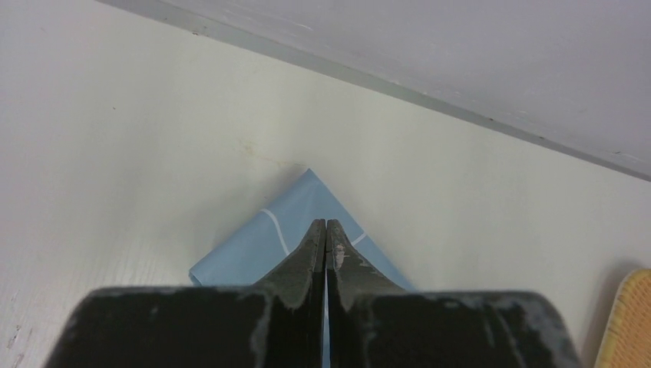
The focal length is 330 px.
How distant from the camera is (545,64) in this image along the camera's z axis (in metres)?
0.269

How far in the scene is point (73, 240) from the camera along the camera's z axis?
0.220 meters

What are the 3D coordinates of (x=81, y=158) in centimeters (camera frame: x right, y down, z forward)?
(-17.4, -1.9, 23.0)

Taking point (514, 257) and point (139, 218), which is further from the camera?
point (514, 257)

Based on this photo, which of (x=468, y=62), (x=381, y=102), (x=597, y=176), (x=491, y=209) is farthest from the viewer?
(x=597, y=176)

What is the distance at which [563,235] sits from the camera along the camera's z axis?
36.5 centimetres

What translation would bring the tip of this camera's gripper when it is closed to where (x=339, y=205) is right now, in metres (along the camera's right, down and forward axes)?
(0.009, -0.001, 0.133)

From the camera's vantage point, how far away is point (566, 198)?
0.376 meters

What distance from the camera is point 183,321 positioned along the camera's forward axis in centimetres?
3.1

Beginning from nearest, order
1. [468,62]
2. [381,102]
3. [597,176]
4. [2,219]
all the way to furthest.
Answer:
[2,219], [468,62], [381,102], [597,176]

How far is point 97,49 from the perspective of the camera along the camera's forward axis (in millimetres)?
245

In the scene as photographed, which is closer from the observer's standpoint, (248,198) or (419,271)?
(248,198)

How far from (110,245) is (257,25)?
20.3cm

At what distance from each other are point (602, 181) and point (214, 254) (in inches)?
17.79

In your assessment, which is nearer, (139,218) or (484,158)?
(139,218)

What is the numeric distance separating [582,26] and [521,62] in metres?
0.049

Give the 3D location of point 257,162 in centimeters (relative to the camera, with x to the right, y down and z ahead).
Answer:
(-5.9, -1.9, 26.9)

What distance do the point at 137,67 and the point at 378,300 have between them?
0.286m

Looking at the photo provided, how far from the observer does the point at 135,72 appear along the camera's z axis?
25.1cm

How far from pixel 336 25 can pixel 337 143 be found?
0.097 meters

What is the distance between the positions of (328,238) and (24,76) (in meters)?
0.256

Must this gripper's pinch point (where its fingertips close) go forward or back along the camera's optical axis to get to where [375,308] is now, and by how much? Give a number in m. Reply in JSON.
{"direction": "back", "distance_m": 0.117}

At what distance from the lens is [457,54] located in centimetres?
27.9

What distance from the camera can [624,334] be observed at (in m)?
0.335

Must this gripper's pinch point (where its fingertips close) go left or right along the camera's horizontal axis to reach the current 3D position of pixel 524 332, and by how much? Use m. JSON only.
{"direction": "right", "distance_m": 0.020}

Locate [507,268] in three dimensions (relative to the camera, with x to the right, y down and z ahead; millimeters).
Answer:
(177, 84, 332)

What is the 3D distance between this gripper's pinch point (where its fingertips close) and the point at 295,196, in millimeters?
123
